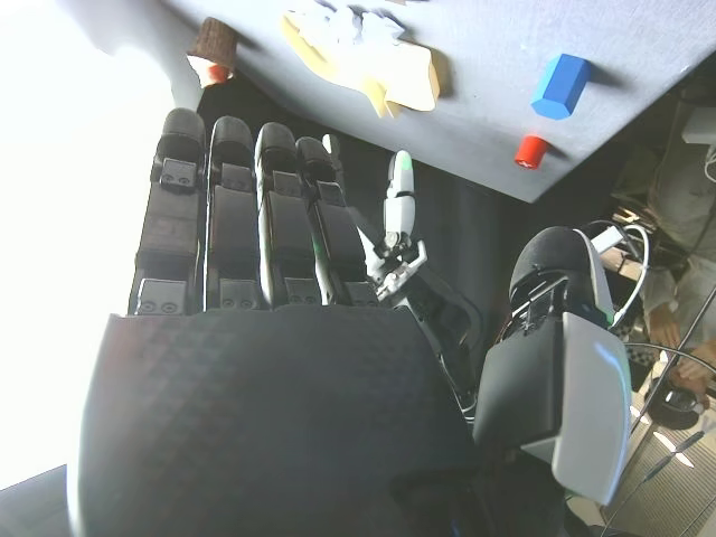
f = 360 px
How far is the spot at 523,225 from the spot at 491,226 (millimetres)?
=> 73 mm
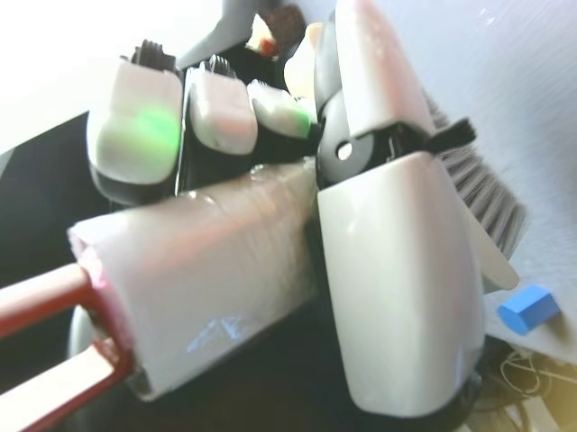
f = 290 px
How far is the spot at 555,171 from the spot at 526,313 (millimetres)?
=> 120 mm
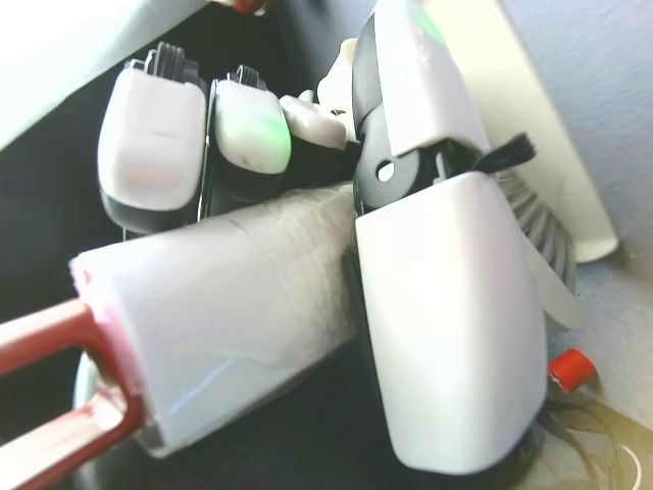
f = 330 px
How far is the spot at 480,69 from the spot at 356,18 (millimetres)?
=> 168 mm
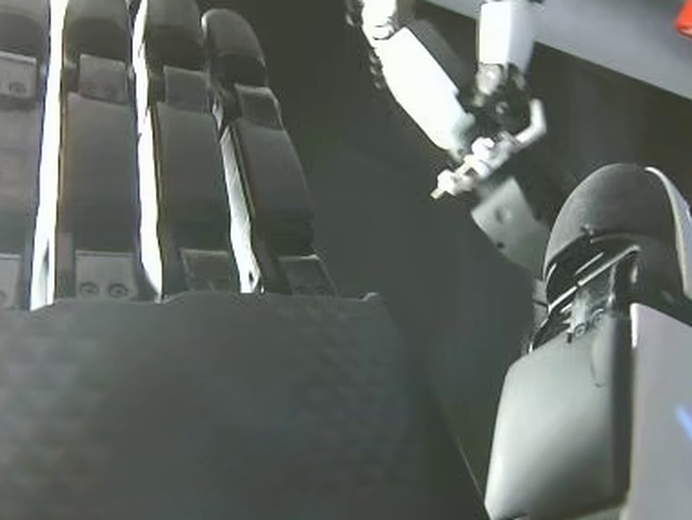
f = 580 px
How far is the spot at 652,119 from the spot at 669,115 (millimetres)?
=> 21 mm
